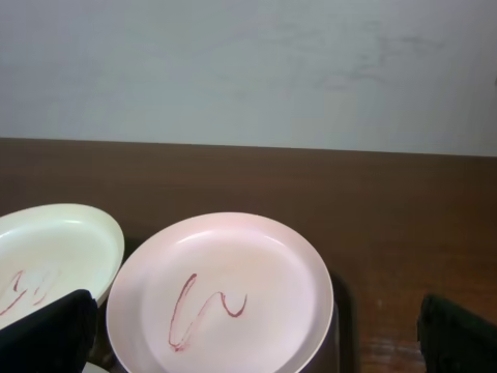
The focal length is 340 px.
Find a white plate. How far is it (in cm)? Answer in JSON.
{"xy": [222, 296], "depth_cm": 29.2}
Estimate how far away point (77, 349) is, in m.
0.086
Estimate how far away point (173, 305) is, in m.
0.284
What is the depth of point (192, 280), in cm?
30.6
